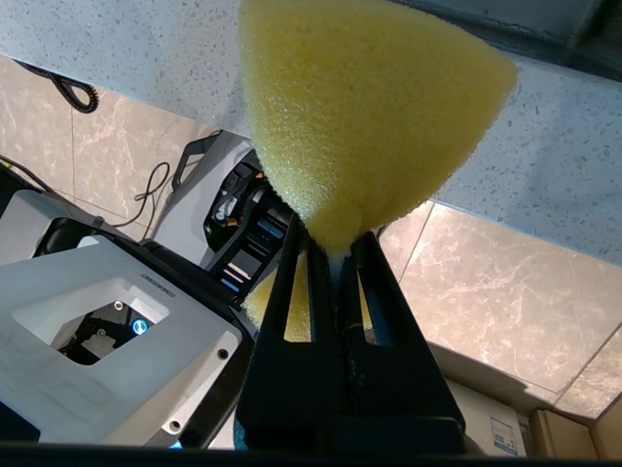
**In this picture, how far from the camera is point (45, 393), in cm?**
21.3 centimetres

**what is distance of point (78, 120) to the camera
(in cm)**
138.5 centimetres

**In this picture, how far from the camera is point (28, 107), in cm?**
142.2 centimetres

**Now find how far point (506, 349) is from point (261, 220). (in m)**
0.844 metres

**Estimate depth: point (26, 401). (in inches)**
7.9 inches

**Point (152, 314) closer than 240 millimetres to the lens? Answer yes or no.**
No

